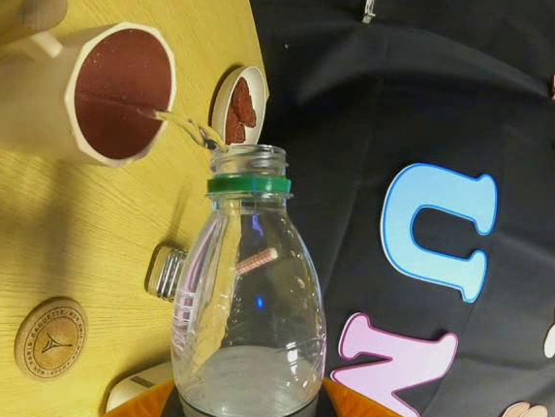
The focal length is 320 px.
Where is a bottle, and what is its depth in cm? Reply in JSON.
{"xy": [250, 321], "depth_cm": 10.0}
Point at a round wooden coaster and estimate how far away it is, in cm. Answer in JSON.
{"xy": [52, 328], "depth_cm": 25.5}
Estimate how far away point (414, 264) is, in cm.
63.0
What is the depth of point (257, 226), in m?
0.106
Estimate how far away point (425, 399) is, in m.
0.589
